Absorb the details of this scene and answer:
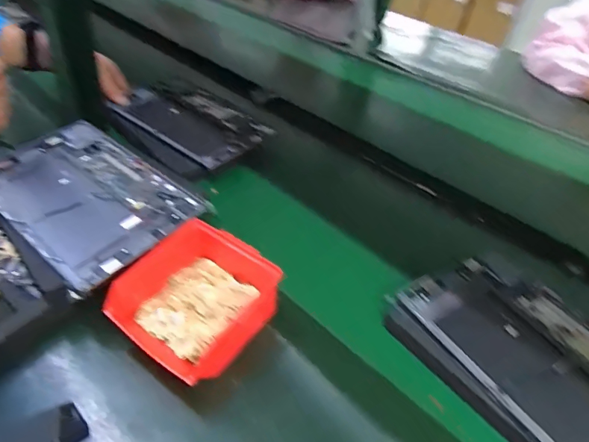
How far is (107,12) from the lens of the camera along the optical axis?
1.185m

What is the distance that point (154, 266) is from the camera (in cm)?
45.1

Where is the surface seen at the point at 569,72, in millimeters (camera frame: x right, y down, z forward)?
(560, -305, 969)

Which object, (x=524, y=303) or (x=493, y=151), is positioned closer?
(x=524, y=303)

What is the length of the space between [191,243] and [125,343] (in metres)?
0.122

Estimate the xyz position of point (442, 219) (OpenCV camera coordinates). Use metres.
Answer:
(0.243, -0.003, 0.766)

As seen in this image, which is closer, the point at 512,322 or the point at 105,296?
the point at 105,296

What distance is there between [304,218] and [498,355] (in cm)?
27.5

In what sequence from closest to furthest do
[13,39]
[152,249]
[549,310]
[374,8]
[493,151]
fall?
[152,249]
[549,310]
[13,39]
[493,151]
[374,8]

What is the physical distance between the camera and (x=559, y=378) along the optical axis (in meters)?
0.434

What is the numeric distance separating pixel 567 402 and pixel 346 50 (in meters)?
0.856

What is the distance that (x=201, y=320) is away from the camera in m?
0.433

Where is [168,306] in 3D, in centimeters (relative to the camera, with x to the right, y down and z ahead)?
(-13.1, 8.8, 45.1)

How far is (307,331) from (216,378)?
106 mm

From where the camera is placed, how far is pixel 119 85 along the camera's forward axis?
2.357 ft

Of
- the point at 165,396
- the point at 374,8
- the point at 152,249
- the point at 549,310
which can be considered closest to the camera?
the point at 165,396

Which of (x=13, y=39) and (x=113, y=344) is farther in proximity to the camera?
(x=13, y=39)

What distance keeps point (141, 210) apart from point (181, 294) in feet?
0.360

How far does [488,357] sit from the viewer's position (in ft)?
1.468

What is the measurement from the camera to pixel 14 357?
1.278 feet

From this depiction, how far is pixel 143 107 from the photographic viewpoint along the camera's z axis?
0.765 m

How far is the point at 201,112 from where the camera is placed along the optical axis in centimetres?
76.4

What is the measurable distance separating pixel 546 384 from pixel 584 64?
79.5 cm
